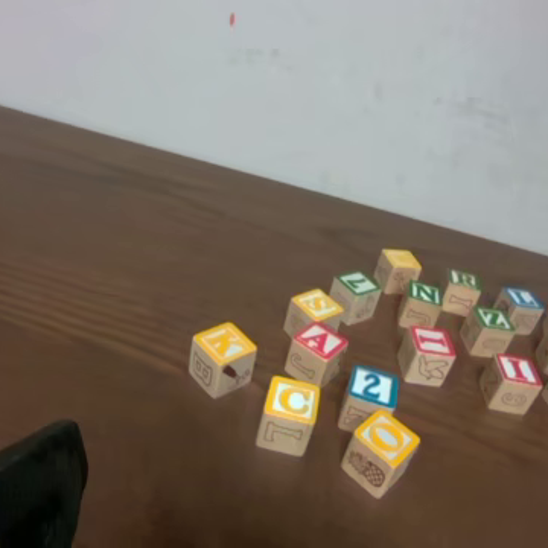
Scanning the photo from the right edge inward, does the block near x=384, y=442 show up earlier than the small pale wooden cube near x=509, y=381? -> No.
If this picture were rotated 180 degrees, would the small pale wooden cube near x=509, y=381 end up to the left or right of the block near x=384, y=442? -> Left.
